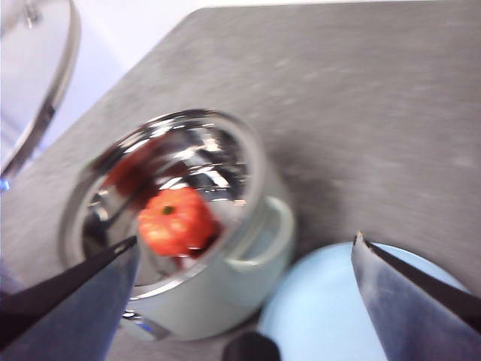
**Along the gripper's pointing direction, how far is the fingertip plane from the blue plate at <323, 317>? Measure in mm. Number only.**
156

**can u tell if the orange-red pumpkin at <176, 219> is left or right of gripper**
left

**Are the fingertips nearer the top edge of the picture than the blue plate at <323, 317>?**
yes

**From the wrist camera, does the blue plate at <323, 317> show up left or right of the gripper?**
right

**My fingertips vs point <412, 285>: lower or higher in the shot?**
higher

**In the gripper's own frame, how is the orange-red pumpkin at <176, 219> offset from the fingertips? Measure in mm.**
left 73, down 96 and forward 201

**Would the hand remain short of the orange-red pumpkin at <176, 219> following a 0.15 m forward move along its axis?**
yes

